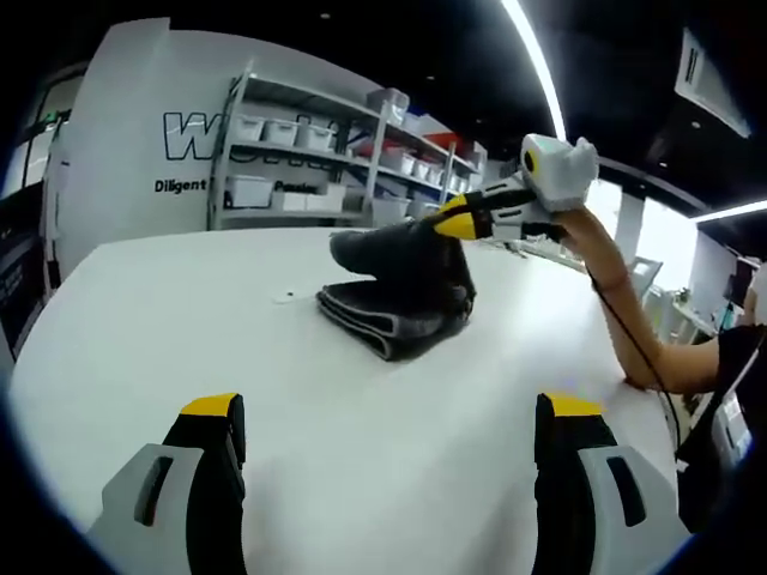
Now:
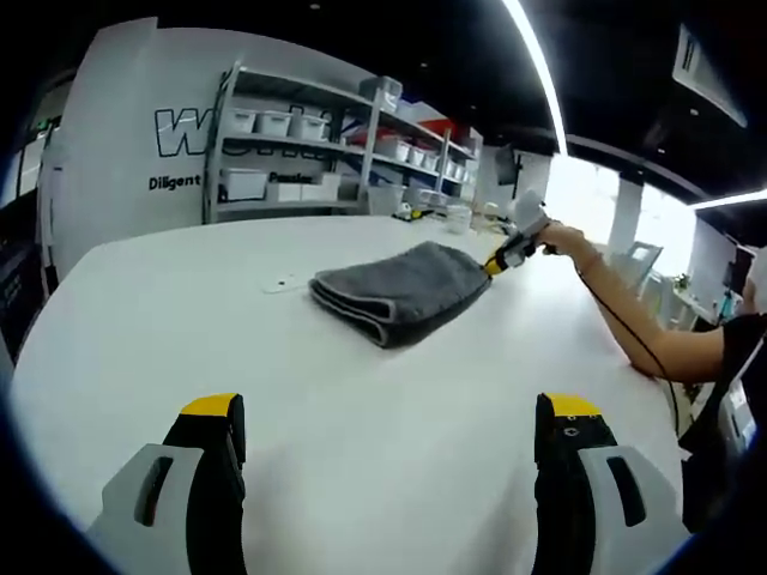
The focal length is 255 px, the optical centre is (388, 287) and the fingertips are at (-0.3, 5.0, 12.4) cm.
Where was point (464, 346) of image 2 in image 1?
[464, 361]
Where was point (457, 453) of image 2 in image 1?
[458, 462]
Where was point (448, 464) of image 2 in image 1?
[450, 472]
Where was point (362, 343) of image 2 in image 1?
[366, 355]
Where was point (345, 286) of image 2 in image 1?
[351, 300]
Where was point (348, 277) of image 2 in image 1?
[353, 291]
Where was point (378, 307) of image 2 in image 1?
[382, 321]
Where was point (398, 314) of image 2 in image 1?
[401, 329]
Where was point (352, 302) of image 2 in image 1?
[357, 316]
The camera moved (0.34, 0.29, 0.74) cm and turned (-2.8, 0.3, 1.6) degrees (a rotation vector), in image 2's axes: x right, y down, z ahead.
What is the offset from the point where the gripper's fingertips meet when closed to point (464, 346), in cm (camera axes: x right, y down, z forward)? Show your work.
In image 1: (464, 361)
Lens distortion: small
Without the rotation = (464, 361) rotated by (2.8, -0.3, -1.6) degrees = (463, 345)
Parallax in x = 463 - 464 = -1 px, too small to triangulate
Depth ≈ 27.6 cm
Right of the camera ≈ 8.7 cm
Down from the camera ≈ 6.7 cm
Offset = (right, down, depth) - fingertips = (8.7, 6.7, 27.6) - (-0.3, 5.0, 12.4) = (9.0, 1.7, 15.2) cm
Is that point where the fingertips would close? no
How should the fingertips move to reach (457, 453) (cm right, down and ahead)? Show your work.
In image 1: (458, 462)
Lens distortion: too large to triangulate
Depth ≈ 14.4 cm
Right of the camera ≈ 4.8 cm
Down from the camera ≈ 11.4 cm
Offset = (right, down, depth) - fingertips = (4.8, 11.4, 14.4) - (-0.3, 5.0, 12.4) = (5.1, 6.4, 2.0) cm
Is that point where the fingertips would close? no
